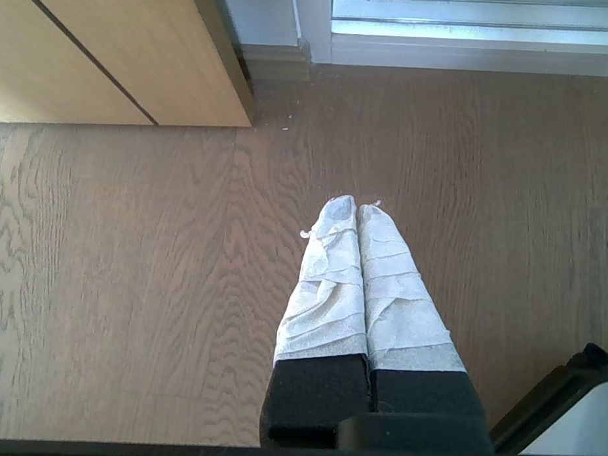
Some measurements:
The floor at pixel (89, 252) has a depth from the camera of 66.7 cm.
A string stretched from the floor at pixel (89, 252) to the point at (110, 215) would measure 6.5 cm.
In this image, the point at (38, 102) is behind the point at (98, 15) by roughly 19.4 cm.
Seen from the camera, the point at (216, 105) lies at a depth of 60.8 cm.
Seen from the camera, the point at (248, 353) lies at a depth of 62.4 cm.
